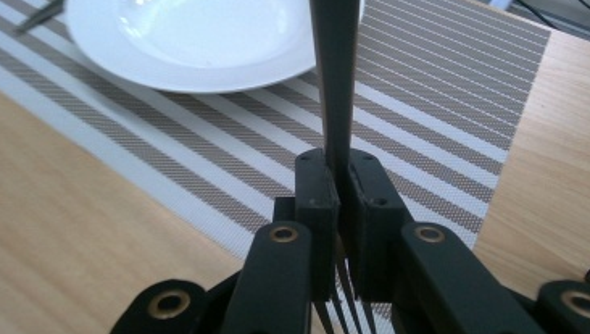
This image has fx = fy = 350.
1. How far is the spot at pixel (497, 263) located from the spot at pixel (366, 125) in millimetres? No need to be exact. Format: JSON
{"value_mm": 112}
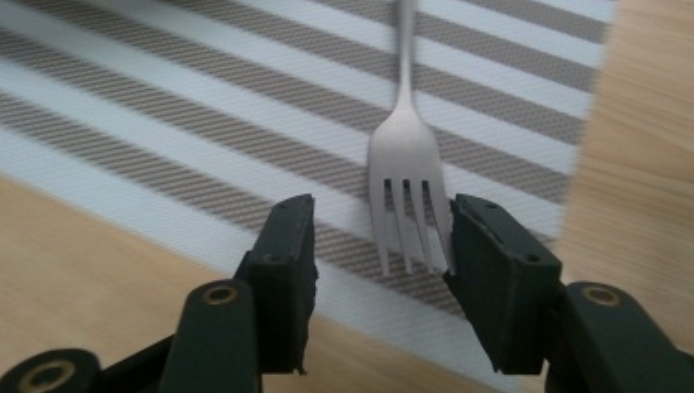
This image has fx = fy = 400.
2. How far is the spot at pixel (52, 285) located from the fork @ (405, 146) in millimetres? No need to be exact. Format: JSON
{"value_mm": 117}
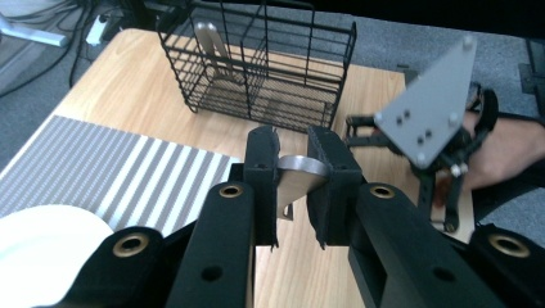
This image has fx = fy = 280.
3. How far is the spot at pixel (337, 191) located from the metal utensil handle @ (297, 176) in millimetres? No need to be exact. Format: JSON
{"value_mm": 13}
